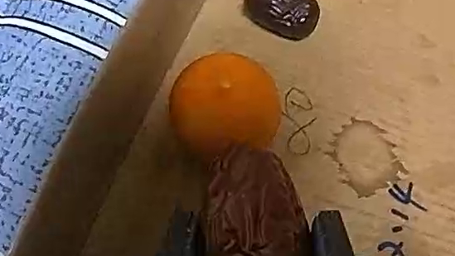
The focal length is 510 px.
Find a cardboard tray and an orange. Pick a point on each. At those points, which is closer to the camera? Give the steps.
Cardboard tray: at (404, 86), depth ≈ 18.6 cm
Orange: at (225, 101), depth ≈ 14.1 cm
Comparison: 14.1 < 18.6
Closer to the camera: orange
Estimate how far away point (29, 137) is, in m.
0.138
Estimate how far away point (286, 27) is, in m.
0.179
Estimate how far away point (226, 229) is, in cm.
11.0
